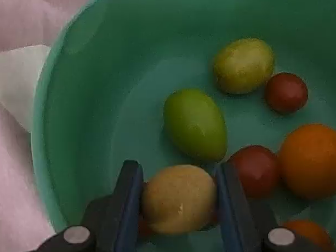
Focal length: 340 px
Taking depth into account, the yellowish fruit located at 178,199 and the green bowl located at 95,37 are 9.3 cm apart.
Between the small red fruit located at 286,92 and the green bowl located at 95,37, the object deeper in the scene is the small red fruit.
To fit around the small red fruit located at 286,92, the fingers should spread 2.9 cm.
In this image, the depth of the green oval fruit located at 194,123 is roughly 17.9 cm.
